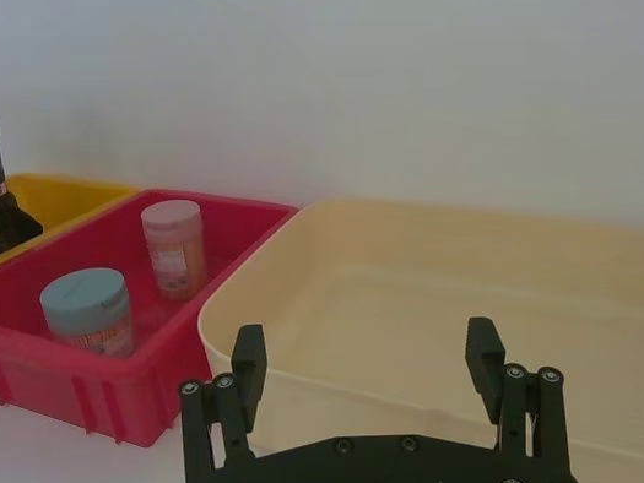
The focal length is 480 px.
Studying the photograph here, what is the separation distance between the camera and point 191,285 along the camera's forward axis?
0.441 metres

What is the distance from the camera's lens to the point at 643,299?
0.387 metres

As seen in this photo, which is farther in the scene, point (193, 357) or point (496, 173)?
point (496, 173)

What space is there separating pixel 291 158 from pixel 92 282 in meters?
0.226

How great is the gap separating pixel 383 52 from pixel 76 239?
1.015 ft

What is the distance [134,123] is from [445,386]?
1.347 feet

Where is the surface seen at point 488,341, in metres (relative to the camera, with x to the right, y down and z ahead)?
(0.056, 0.034, 0.160)

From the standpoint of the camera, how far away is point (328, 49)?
1.366 ft

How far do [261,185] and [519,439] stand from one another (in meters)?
0.409

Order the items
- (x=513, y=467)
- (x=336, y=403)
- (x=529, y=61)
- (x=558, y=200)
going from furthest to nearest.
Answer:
1. (x=558, y=200)
2. (x=529, y=61)
3. (x=336, y=403)
4. (x=513, y=467)

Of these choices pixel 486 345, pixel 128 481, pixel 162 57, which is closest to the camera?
pixel 486 345

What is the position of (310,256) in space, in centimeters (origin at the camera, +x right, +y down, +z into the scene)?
(-1.0, 1.4, 45.6)

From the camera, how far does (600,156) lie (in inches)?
14.60

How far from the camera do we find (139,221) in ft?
1.635

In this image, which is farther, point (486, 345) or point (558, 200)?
point (558, 200)

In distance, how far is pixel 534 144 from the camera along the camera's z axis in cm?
38.7

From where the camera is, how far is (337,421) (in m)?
0.249

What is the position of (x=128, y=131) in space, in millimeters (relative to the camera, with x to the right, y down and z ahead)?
(-209, -119, 529)

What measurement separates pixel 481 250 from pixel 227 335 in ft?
0.798

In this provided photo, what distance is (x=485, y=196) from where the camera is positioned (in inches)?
16.68

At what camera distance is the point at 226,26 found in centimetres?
43.9

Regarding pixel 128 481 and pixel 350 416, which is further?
pixel 128 481

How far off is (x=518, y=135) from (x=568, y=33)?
0.274 ft
